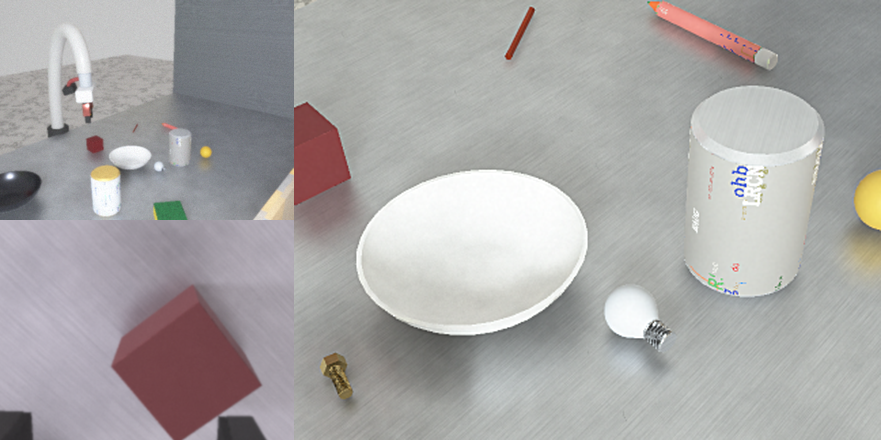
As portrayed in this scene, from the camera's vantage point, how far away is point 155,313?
22.5 centimetres

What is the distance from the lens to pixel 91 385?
0.792 feet

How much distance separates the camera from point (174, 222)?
0.718 feet

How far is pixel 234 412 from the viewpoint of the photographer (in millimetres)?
242

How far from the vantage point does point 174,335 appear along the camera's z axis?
0.186 meters

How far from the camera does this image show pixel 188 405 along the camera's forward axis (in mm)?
193

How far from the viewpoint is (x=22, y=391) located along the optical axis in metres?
0.244
